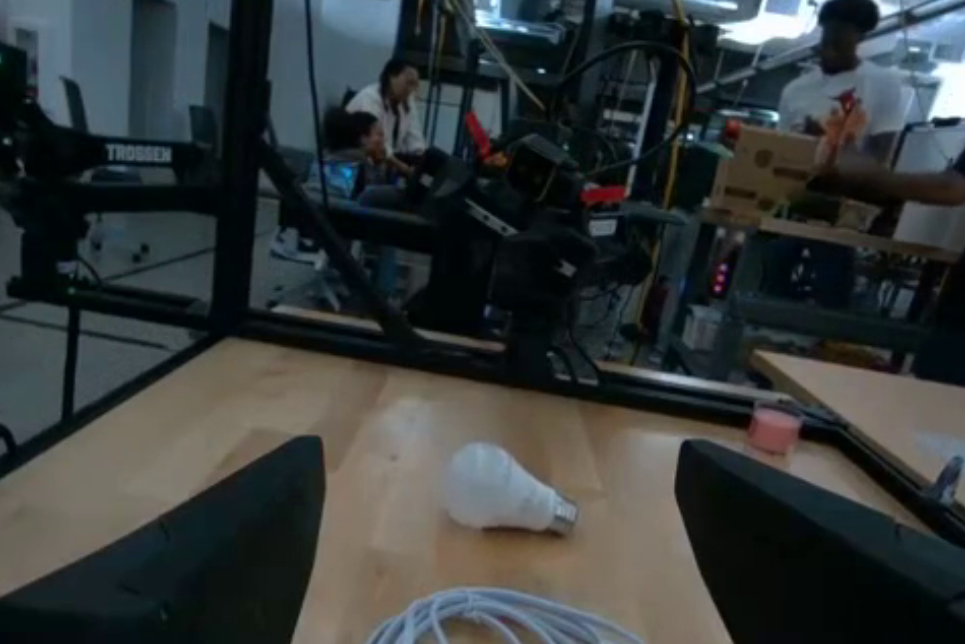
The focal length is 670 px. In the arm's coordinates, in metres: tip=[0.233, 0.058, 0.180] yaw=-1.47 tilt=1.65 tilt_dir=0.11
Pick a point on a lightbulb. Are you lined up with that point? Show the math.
Lightbulb: pixel (498, 498)
Where the gripper would land if lowered vertically: below the image
Error right in the image ≈ 0.054 m
Error up in the image ≈ 0.309 m
Image right, in the arm's axes = (cos(yaw), sin(yaw)) = (cos(-1.47), sin(-1.47)) = (0.101, -0.995)
Image up, in the arm's axes = (-sin(yaw), cos(yaw)) = (0.995, 0.101)
Move = error right × image right + error up × image up = 0.054 × (0.101, -0.995) + 0.309 × (0.995, 0.101) = (0.313, -0.023) m
New position = tip + move = (0.233, 0.058) + (0.313, -0.023) = (0.546, 0.035) m
Distance to move = √(0.313² + (-0.023)²) = 0.314 m
Lined up (within 0.02 m)? 0.314 ≥ 0.02, so no
